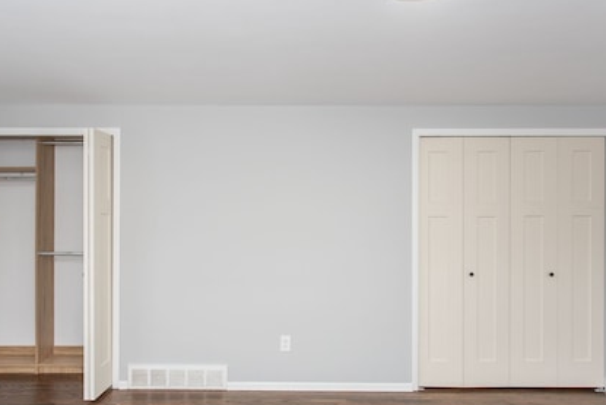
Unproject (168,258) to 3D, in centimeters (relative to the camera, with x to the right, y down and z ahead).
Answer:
(-109, 45, 390)

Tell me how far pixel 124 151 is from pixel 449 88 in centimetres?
249

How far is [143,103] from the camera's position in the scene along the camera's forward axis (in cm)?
386

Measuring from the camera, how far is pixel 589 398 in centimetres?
390

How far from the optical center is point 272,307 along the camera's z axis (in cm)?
393

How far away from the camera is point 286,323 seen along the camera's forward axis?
3.93 meters

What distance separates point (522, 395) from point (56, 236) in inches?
162

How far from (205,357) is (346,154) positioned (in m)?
1.98

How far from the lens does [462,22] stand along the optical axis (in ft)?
7.76

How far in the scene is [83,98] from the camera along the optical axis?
3681 millimetres

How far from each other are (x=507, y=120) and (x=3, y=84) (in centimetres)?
375

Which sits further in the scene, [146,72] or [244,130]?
[244,130]

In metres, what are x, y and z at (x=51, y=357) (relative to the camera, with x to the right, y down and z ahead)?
(-2.25, 1.39, 4.22)

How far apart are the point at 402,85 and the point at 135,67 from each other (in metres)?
1.76

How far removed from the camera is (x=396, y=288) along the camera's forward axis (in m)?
4.00

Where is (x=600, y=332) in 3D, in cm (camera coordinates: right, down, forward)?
(236, 104, 410)

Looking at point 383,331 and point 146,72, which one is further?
point 383,331

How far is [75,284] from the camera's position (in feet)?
14.1

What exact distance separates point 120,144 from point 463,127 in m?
2.75

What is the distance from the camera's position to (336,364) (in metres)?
3.93
